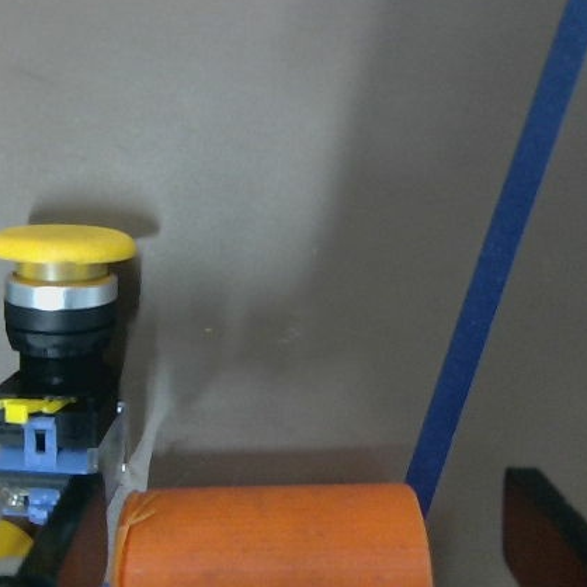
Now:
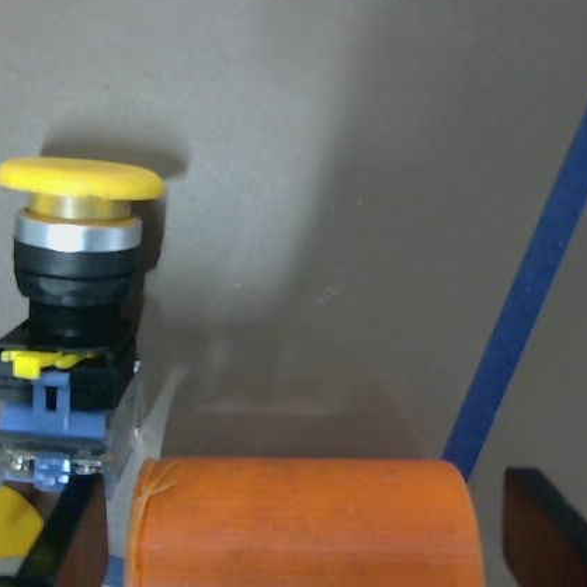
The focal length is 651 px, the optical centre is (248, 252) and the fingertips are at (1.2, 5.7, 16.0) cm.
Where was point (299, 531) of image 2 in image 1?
[266, 552]
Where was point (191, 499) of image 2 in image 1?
[169, 526]
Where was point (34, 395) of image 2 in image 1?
[25, 438]
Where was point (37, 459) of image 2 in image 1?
[30, 495]
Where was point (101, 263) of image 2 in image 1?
[80, 318]
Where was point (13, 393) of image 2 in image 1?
[7, 437]
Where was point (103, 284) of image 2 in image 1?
[83, 336]
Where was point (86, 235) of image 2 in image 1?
[66, 295]
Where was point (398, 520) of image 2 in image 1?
[355, 539]
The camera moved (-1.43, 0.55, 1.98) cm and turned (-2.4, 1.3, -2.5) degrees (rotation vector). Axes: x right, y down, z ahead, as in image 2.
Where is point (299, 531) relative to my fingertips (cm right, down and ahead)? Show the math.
In image 1: (266, 552)
Lens distortion: small
Without the rotation = (266, 552) rotated by (2.4, -1.3, 2.5) degrees = (239, 520)
Disparity in x = 239 - 299 = -60 px
Pixels from centre = 239 - 248 = -9 px
Depth = (focal length × move right - pixels from centre × move ahead) / disparity = (651 × (-1.43) - (-9) × 1.98) / (-60) = (-930.93 - (-17.82)) / (-60) = -913.11 / (-60) = 15.2 cm
Right of the camera = (x - centre x) × depth / focal length = (299 - 248) × 15.2 / 651 = 1.2 cm
Down from the camera = (y - centre y) × depth / focal length = (531 - 252) × 15.2 / 651 = 6.5 cm
Offset = (right, down, depth) - fingertips = (1.2, 6.5, 15.2) - (1.2, 5.7, 16.0) = (0.0, 0.8, -0.8) cm
Between the fingers? yes
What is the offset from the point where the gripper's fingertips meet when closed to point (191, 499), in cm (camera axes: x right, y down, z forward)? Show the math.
In image 1: (169, 526)
Lens distortion: small
Without the rotation = (169, 526) rotated by (2.4, -1.3, 2.5) degrees = (144, 491)
Disparity in x = 144 - 191 = -47 px
Pixels from centre = 144 - 248 = -104 px
Depth = (focal length × move right - pixels from centre × move ahead) / disparity = (651 × (-1.43) - (-104) × 1.98) / (-47) = (-930.93 - (-205.92)) / (-47) = -725.01 / (-47) = 15.4 cm
Right of the camera = (x - centre x) × depth / focal length = (191 - 248) × 15.4 / 651 = -1.3 cm
Down from the camera = (y - centre y) × depth / focal length = (499 - 252) × 15.4 / 651 = 5.8 cm
Offset = (right, down, depth) - fingertips = (-1.3, 5.8, 15.4) - (1.2, 5.7, 16.0) = (-2.5, 0.1, -0.6) cm
Between the fingers? maybe
